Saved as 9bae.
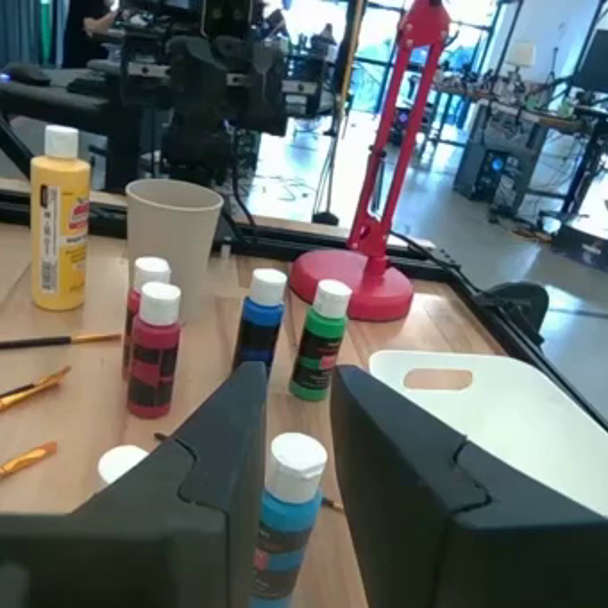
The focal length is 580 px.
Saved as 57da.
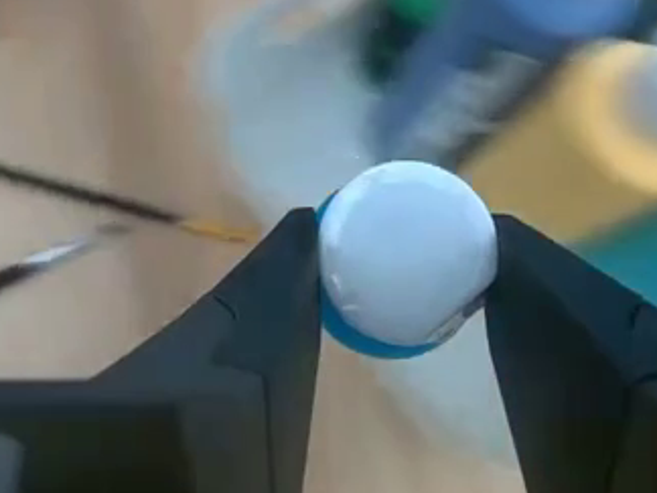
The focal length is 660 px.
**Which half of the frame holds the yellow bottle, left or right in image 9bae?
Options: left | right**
left

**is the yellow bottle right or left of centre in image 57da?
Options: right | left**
right

